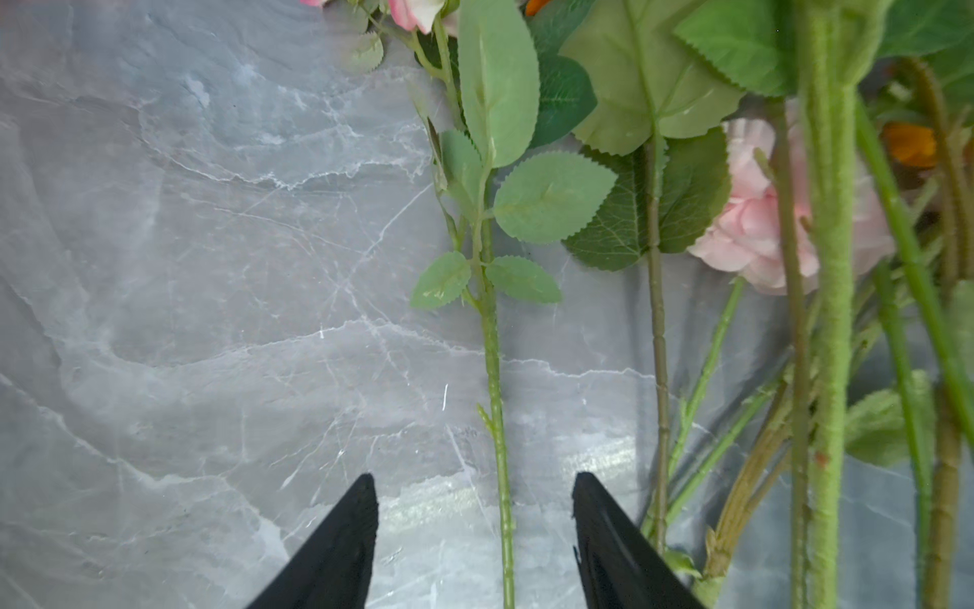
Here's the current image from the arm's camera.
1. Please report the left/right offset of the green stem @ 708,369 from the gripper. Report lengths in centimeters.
10.6 centimeters right
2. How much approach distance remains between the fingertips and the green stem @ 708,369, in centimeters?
~6.0 centimeters
